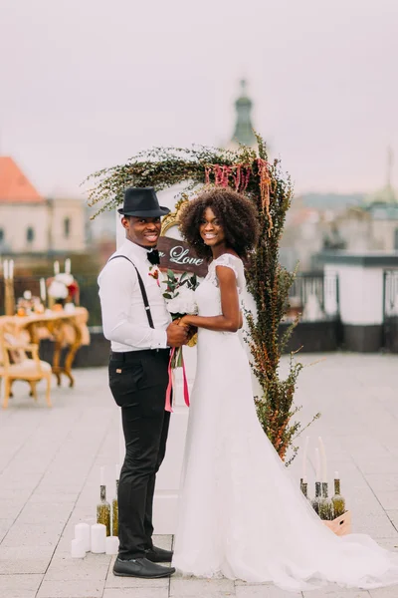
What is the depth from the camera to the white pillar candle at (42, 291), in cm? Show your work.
Edges: (42, 277), (43, 302)
Real size across the line of sight ≈ 31.9 cm
Size in pixels = √((43 - 42)² + (302 - 277)²) = 25 px
Focal length ≈ 940 px
Distance from the camera = focal length × real size / size in pixels = 940 × 31.9 / 25 = 1199.4 cm
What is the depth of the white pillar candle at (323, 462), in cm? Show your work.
Edges: (321, 437), (324, 482)
Real size across the line of sight ≈ 25.1 cm
Size in pixels = √((324 - 321)² + (482 - 437)²) = 45 px
Distance from the camera = focal length × real size / size in pixels = 940 × 25.1 / 45 = 524.3 cm
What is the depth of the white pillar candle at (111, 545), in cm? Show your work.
Edges: (112, 536), (112, 555)
Real size across the line of sight ≈ 10.4 cm
Size in pixels = 555 - 536 = 19 px
Distance from the camera = focal length × real size / size in pixels = 940 × 10.4 / 19 = 514.5 cm
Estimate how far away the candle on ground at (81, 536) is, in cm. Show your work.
Edges: (86, 522), (86, 552)
Real size across the line of sight ≈ 15.8 cm
Size in pixels = 552 - 522 = 30 px
Distance from the camera = focal length × real size / size in pixels = 940 × 15.8 / 30 = 495.1 cm
